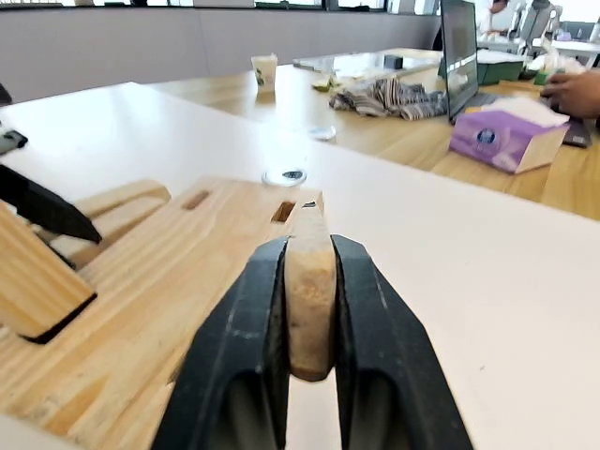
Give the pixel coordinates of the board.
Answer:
(170, 281)

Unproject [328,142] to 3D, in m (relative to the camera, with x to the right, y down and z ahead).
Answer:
(0.038, -0.164, 0.516)

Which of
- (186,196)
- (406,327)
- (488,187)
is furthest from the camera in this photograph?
(488,187)

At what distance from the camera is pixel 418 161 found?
44.6 centimetres

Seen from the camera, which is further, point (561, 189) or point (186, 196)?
point (561, 189)

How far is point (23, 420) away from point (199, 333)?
140 millimetres

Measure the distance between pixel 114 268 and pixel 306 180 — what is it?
237 millimetres

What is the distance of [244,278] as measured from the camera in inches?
2.72

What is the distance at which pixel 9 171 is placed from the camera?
0.174 metres

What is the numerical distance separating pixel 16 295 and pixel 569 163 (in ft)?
2.104

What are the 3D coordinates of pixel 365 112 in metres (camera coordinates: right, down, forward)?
(0.127, -0.266, 0.633)

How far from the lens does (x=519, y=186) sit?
1.254 feet

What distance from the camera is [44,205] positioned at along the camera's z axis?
0.184m

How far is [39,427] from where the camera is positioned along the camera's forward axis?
12.2 cm

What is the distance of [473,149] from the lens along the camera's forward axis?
0.430 m

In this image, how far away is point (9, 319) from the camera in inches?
5.75

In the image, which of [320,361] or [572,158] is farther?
[572,158]

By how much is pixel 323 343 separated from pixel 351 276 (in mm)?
17
